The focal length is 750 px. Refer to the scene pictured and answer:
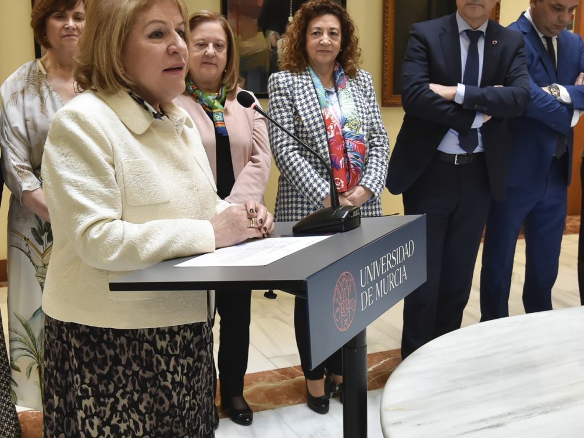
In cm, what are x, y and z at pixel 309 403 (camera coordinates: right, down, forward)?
(7, 76, 304)

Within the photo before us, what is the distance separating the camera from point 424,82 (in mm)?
3085

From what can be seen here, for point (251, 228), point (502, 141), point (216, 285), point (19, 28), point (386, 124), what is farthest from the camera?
point (386, 124)

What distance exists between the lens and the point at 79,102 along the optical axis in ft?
4.75

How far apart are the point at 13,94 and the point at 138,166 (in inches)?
51.6

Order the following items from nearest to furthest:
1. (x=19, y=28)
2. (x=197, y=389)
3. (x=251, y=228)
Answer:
(x=251, y=228)
(x=197, y=389)
(x=19, y=28)

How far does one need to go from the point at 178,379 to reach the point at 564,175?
2486 millimetres

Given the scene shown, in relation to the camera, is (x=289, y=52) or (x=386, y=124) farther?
(x=386, y=124)

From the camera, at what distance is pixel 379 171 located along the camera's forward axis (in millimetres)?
3005

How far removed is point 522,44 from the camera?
3203mm

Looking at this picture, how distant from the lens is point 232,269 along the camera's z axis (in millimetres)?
1082

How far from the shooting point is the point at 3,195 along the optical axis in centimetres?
507

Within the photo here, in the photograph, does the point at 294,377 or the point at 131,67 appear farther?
the point at 294,377

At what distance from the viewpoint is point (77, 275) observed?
1.52 m

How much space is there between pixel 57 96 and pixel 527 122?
1.99m

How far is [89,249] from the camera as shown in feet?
4.50

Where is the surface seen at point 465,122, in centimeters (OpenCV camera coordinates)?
(70, -38, 304)

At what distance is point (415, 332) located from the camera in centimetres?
323

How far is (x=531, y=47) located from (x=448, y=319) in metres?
1.26

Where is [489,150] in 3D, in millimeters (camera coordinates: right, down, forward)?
(829, -282, 3172)

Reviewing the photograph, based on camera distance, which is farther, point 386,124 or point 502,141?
point 386,124

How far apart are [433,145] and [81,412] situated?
2.01 meters

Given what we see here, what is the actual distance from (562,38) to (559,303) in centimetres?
176
